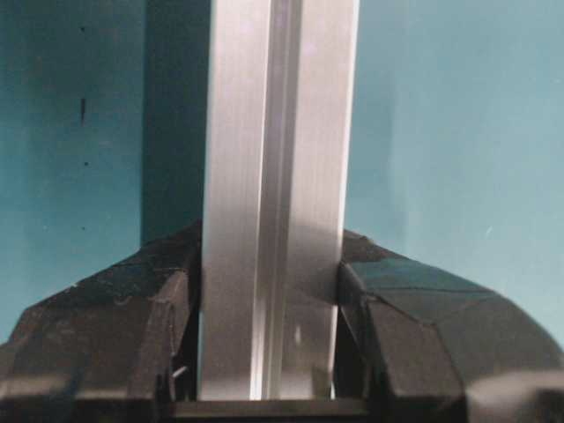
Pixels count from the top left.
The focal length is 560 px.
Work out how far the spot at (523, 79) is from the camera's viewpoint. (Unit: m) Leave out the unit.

0.182

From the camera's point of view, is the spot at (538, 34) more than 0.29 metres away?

No.

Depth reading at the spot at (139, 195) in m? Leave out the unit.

0.169

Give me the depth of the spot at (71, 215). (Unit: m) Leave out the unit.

0.168

